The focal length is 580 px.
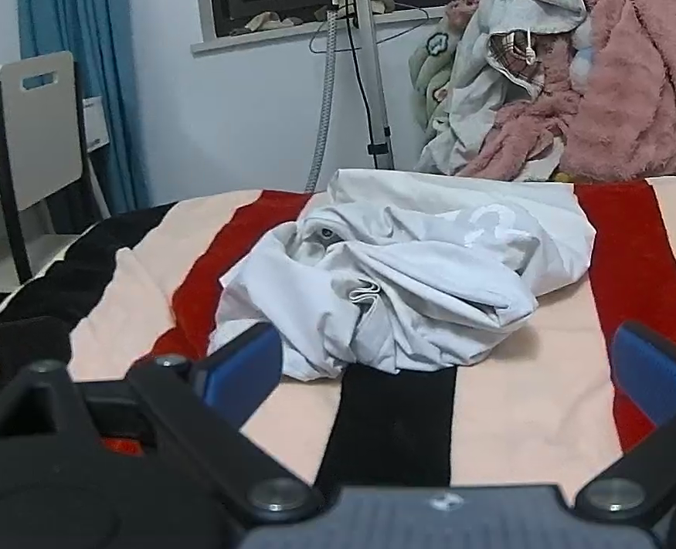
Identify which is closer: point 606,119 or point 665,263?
point 665,263

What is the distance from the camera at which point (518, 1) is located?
1105 mm

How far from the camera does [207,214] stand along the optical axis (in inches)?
28.10

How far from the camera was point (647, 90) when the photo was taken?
957 millimetres

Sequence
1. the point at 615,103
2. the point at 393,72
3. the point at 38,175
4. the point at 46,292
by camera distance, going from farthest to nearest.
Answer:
the point at 393,72, the point at 38,175, the point at 615,103, the point at 46,292

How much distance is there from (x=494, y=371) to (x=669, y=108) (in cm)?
88.8

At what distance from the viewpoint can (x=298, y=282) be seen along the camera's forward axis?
509 millimetres

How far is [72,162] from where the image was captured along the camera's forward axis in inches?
56.52

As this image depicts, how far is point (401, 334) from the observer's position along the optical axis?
0.434 m

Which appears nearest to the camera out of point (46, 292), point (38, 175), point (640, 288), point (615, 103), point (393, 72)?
point (640, 288)

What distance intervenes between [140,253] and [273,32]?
130.5 cm

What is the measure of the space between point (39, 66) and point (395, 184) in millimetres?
1094

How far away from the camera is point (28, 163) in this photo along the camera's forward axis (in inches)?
49.63

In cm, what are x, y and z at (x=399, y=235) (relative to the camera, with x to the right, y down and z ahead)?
(6.2, -3.9, 57.8)

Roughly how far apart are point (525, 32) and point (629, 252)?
777mm

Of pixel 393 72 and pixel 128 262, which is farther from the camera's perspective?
pixel 393 72

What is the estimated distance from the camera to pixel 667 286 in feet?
1.457

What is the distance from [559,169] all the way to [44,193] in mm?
1241

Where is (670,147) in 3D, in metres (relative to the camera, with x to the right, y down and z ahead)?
(0.653, -0.243, 0.979)

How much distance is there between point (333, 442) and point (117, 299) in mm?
303

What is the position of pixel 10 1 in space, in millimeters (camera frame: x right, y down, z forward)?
(-1259, -915, 1691)

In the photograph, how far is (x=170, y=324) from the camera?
51.3 cm

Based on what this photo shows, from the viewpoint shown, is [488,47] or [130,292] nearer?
[130,292]
